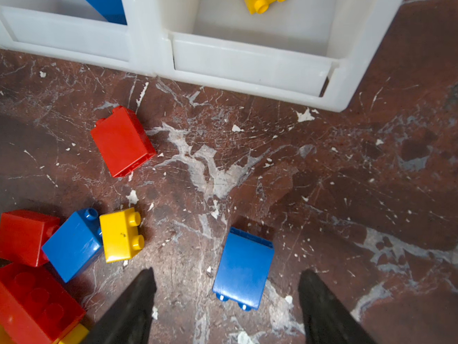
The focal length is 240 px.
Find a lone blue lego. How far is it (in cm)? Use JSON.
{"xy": [243, 266], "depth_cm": 15.4}
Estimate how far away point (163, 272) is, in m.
0.178
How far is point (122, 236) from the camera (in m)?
0.167
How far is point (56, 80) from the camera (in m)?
0.199
